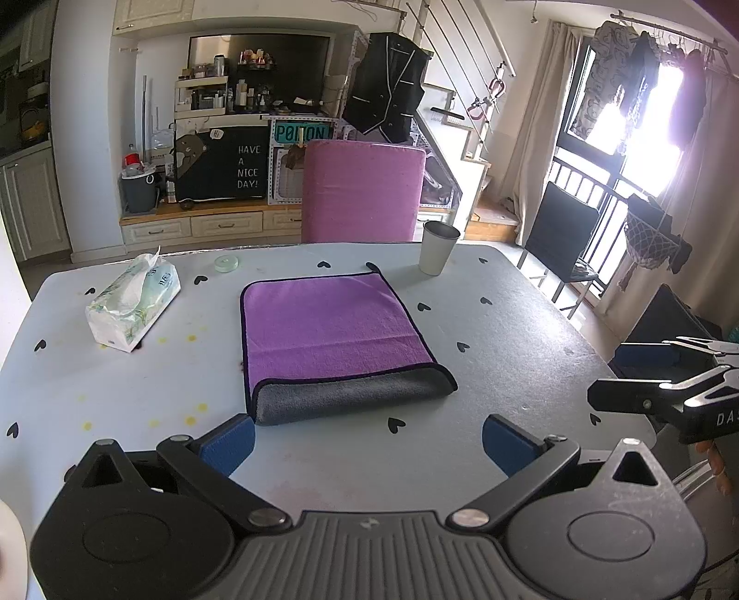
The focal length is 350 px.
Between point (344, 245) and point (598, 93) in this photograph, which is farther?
point (598, 93)

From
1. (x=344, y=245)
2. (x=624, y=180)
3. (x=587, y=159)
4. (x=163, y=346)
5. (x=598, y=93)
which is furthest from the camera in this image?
(x=587, y=159)

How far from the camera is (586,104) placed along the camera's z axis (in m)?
1.414

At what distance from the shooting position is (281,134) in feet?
5.794

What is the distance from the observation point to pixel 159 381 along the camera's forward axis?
431 millimetres

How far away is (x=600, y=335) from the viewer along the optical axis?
2103 millimetres

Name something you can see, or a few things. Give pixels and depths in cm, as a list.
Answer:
- pink chair [363, 189]: 194.7 cm
- tissue pack [134, 303]: 45.2 cm
- table [508, 333]: 65.1 cm
- purple towel [328, 328]: 56.9 cm
- small round lid [227, 263]: 66.0 cm
- metal cup [437, 247]: 70.6 cm

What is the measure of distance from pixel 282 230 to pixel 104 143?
138.0cm

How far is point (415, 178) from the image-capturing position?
203.4 cm

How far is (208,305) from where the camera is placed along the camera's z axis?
0.565 m

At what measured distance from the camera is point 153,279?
50.7 cm

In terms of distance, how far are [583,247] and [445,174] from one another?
117.8 cm

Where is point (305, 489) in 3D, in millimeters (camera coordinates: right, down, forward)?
(-72, 177, 368)

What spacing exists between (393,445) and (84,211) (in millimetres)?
2393

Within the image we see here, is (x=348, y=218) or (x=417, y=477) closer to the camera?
(x=417, y=477)

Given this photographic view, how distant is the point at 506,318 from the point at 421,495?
44.7 cm

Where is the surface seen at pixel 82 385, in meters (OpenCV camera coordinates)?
(-0.433, 0.075, 0.385)

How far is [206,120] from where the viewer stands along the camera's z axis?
1611 mm
